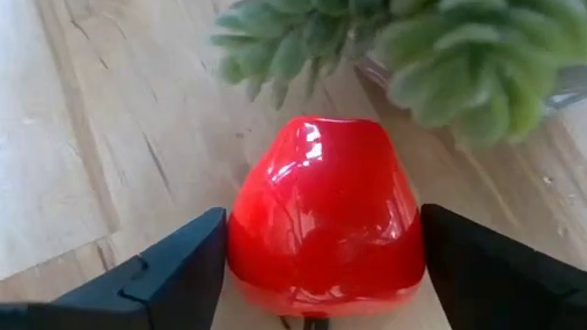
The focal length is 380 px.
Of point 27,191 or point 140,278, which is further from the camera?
point 27,191

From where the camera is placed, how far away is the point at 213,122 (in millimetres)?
123

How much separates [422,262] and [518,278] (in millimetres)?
30

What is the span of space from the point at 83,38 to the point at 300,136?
9.2 centimetres

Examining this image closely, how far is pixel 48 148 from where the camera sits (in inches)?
4.91

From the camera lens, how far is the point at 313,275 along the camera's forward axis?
0.089m

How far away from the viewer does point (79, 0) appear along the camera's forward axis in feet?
0.447

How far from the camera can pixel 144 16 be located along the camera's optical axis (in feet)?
0.436

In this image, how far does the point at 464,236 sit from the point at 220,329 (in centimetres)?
7.2

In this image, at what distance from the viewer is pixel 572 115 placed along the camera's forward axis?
115 millimetres

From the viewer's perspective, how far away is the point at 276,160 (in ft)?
0.324

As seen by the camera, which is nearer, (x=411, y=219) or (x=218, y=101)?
(x=411, y=219)

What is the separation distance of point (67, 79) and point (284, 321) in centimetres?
10.9

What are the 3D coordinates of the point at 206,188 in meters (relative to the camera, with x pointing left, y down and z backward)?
(0.027, 0.007, -0.118)

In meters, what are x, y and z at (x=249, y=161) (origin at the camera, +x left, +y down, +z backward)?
(0.014, -0.001, -0.119)

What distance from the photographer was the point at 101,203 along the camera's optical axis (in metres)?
0.120

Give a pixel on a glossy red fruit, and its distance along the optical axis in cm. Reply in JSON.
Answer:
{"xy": [324, 219], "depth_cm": 9.0}

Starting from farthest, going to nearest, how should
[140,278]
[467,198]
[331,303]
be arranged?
1. [467,198]
2. [331,303]
3. [140,278]
